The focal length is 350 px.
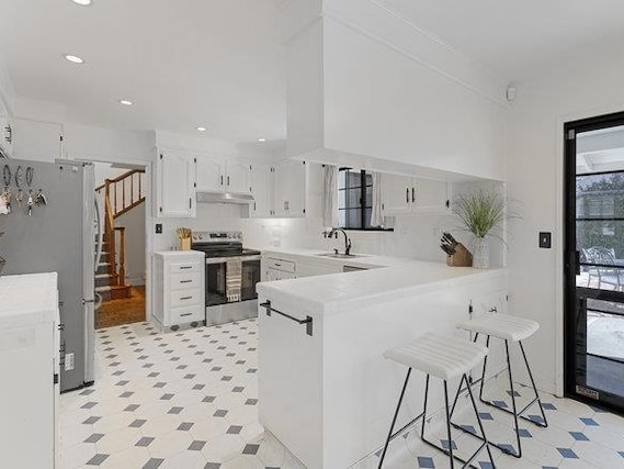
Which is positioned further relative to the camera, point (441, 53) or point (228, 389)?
point (228, 389)

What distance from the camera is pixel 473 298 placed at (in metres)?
2.54

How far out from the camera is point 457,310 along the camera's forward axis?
2.40 metres

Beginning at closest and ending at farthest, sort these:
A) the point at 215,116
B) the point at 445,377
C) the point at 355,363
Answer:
1. the point at 445,377
2. the point at 355,363
3. the point at 215,116

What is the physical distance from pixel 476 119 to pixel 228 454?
2.80 m

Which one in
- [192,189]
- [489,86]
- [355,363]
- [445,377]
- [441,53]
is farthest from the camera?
[192,189]

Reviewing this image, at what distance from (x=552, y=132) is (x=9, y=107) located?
475cm

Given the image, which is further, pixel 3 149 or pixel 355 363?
pixel 3 149

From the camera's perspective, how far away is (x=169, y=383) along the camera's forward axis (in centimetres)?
287

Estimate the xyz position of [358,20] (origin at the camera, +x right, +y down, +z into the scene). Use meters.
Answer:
(0.24, -1.09, 1.75)

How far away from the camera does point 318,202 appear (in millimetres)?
4933

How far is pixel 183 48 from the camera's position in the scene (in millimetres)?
2417

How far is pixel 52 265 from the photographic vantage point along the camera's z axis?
2679 millimetres

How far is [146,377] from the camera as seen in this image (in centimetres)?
300

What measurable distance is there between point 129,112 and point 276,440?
11.4ft

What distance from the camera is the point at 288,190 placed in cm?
518

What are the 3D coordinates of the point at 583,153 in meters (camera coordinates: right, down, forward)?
(2.05, -0.61, 2.54)

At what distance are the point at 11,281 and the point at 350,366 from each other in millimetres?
2127

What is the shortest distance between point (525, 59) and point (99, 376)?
4212mm

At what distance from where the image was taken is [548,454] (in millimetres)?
1931

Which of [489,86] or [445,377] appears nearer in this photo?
[445,377]

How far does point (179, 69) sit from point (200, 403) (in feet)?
8.34

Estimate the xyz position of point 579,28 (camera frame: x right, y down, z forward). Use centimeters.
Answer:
(162, -124, 204)
